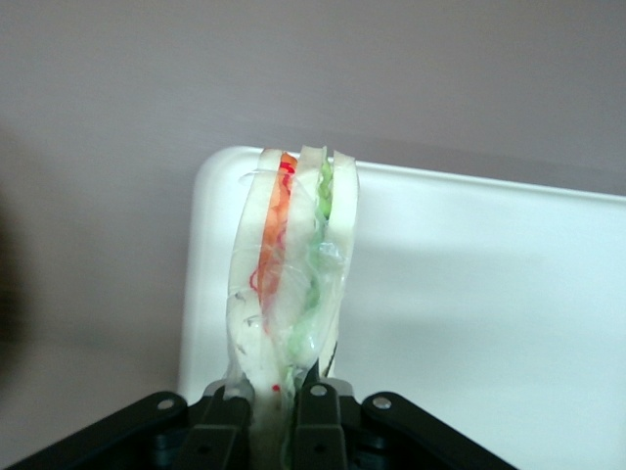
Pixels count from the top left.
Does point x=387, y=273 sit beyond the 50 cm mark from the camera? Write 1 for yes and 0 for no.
0
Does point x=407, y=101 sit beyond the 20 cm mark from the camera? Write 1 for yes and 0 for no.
1
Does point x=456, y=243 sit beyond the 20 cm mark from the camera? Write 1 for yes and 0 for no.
1
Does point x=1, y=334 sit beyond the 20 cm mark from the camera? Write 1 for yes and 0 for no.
1
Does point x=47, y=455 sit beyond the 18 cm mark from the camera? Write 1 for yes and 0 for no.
0
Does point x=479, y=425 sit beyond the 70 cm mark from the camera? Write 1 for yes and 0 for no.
0
